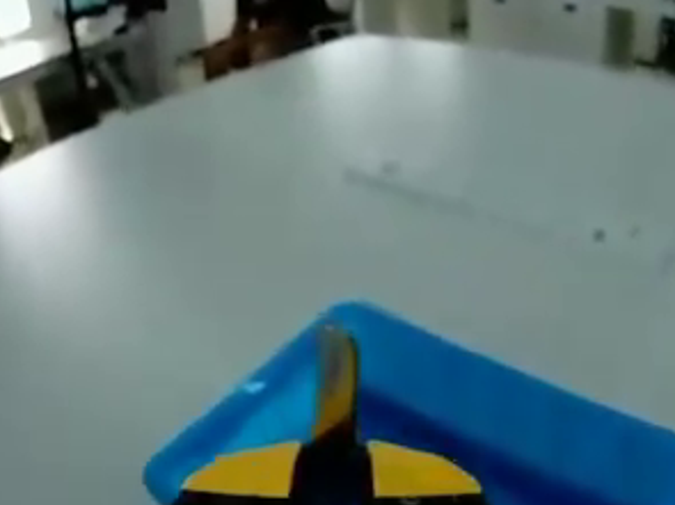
Is the container located at (531, 455) in excess of 400 millimeters from the lens? Write 1 for yes and 0 for no. -> 0
The spot at pixel (335, 195) vs the spot at pixel (390, 140): is the first one nearer the camera? Write 1 for yes and 0 for no. -> 1
Measure the spot at pixel (621, 60) to the spot at pixel (612, 177), straight line. Measure in millimeters. -> 2439
Next, the distance between the container located at (531, 455) and the spot at pixel (3, 190). Measure in millimeters. -> 610
